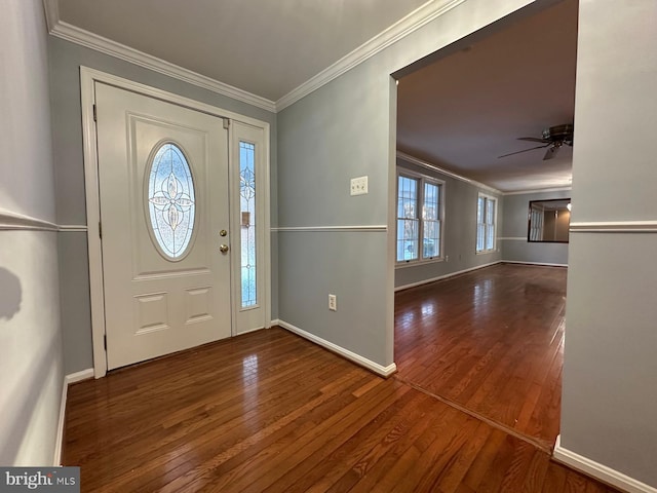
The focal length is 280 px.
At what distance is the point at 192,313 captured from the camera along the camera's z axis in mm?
2352

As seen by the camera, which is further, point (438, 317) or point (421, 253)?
point (421, 253)

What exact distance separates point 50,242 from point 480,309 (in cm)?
418

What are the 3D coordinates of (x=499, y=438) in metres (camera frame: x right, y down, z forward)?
(0.86, 0.96, 1.39)

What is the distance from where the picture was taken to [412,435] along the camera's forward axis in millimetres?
1404

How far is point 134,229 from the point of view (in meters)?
2.05

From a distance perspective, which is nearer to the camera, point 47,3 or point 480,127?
point 47,3

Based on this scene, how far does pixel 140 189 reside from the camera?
2.05 metres

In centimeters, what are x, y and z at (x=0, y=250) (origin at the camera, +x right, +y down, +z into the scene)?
(-65, 1, 55)

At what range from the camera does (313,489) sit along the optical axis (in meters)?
1.12

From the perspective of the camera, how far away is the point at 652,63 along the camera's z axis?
0.99 meters

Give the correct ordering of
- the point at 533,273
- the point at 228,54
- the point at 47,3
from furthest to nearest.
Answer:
the point at 533,273 > the point at 228,54 > the point at 47,3

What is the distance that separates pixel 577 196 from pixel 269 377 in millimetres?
1997

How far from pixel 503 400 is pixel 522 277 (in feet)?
18.0

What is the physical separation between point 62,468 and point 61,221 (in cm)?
156

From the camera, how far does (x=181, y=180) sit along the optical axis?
2.24 metres

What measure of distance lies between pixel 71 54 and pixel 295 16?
1466mm

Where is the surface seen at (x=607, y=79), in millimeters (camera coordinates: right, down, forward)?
(1090, -653, 1083)

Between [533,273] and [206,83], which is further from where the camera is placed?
[533,273]

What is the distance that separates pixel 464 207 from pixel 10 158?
7.11 metres

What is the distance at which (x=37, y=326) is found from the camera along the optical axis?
2.97 feet

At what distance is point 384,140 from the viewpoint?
187 cm

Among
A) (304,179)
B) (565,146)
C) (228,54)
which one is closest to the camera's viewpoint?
(228,54)
